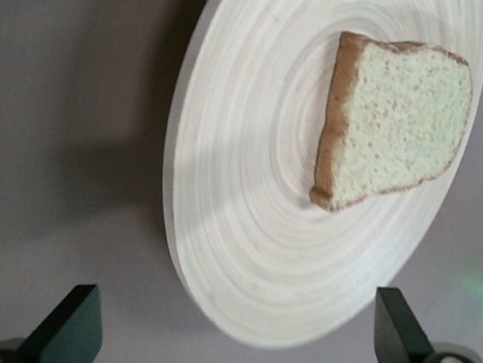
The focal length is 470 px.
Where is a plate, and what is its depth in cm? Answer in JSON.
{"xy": [263, 204], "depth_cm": 28.1}
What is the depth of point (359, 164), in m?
0.318
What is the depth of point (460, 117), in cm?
37.2
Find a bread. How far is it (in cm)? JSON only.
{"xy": [401, 122], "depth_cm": 33.3}
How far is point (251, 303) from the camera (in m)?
0.277
